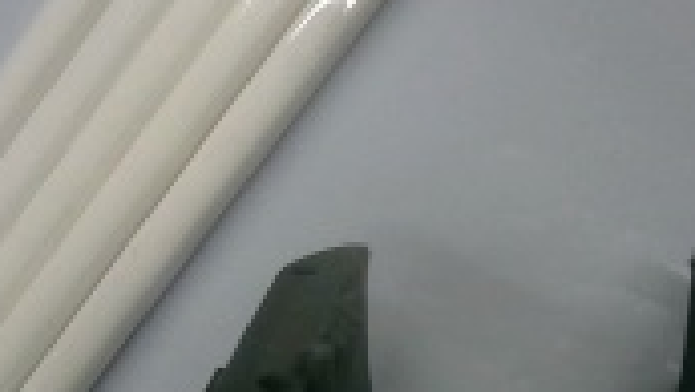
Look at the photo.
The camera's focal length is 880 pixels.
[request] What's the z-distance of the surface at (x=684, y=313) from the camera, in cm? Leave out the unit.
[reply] 11
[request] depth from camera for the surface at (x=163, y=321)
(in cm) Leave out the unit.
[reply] 12
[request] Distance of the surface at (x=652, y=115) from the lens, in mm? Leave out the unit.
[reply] 112
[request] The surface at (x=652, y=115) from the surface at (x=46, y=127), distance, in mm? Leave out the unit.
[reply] 80
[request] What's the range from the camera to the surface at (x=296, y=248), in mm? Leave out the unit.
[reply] 115
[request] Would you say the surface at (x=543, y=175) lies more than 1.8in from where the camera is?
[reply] Yes
